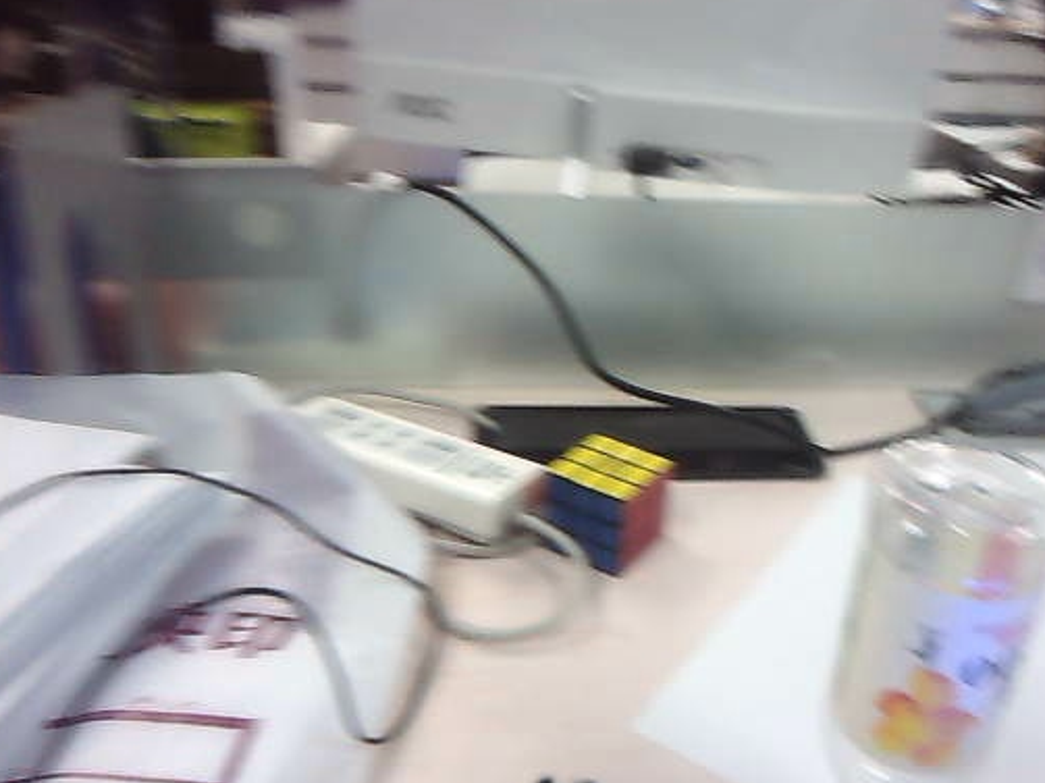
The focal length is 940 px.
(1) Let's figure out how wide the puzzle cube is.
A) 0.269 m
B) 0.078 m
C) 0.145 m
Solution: B) 0.078 m
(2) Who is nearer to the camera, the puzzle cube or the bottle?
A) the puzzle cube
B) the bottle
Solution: B) the bottle
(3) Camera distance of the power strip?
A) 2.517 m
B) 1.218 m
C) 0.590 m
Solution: C) 0.590 m
